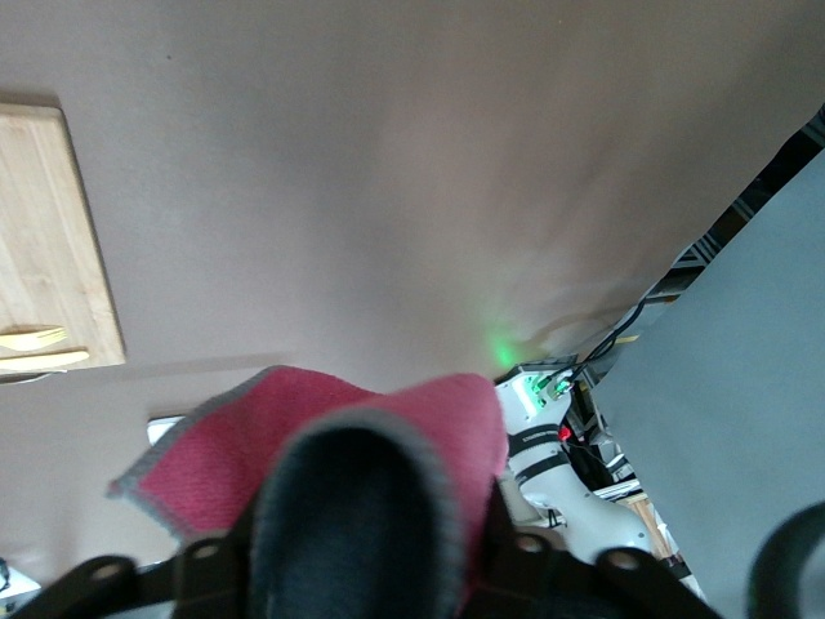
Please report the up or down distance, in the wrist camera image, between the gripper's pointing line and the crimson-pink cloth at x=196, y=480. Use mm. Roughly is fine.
9 millimetres up.

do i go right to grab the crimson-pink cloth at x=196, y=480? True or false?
False.

